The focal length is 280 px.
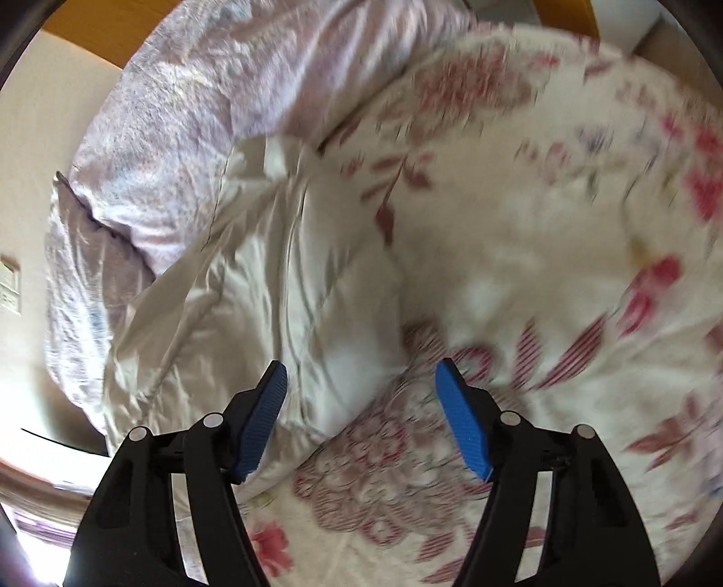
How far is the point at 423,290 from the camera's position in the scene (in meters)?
0.146

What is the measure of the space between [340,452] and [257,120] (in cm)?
31.8

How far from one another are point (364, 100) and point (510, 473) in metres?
0.331

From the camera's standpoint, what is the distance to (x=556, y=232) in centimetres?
11.0

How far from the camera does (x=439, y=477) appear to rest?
0.103 m

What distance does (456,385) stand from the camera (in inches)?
3.56

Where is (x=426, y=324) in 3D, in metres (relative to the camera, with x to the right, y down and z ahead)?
(0.033, 0.015, 0.138)

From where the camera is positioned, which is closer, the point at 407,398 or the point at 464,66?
the point at 407,398

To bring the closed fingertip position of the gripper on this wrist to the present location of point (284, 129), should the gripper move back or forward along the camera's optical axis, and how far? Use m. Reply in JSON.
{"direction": "forward", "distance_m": 0.127}

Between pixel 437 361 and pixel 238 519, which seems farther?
pixel 437 361

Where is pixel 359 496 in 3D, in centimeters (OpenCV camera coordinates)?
(-0.1, 10.8, 12.1)

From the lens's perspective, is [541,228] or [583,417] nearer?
[583,417]

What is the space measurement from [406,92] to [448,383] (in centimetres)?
27.7

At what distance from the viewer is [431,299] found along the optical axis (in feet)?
0.461

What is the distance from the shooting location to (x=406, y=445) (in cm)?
11.9

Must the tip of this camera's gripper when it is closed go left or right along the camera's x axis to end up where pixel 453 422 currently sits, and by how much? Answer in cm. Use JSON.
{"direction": "right", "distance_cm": 3.1}

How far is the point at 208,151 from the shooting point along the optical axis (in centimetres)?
25.2

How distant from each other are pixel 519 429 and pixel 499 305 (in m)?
0.065

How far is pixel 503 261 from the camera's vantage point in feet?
0.403

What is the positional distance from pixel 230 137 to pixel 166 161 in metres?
0.084

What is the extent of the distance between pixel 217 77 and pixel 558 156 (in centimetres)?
31.9

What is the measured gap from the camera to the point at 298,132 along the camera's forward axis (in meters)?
0.259

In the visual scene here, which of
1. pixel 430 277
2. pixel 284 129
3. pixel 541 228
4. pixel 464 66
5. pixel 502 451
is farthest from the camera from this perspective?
pixel 284 129

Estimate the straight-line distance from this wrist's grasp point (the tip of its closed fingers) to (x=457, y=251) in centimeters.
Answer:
7.9

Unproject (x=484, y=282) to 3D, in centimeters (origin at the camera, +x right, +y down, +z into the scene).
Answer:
(6.0, -0.6, 12.5)

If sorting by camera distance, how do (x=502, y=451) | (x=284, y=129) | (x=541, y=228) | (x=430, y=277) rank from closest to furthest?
1. (x=502, y=451)
2. (x=541, y=228)
3. (x=430, y=277)
4. (x=284, y=129)

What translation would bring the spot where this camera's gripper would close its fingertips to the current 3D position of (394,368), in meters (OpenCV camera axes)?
(0.015, -0.001, 0.001)
